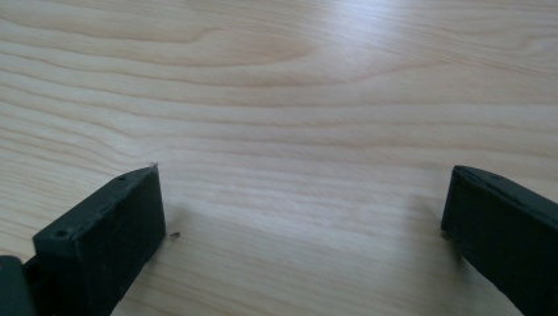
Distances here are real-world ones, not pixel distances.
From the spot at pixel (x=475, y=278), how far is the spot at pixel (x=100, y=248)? 10.5 centimetres
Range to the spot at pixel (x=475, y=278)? 8.9 centimetres
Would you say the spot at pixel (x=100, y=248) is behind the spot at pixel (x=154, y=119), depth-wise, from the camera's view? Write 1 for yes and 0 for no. 0
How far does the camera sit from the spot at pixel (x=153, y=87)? 12.5 centimetres
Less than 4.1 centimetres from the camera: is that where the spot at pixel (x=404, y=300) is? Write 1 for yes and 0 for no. 0
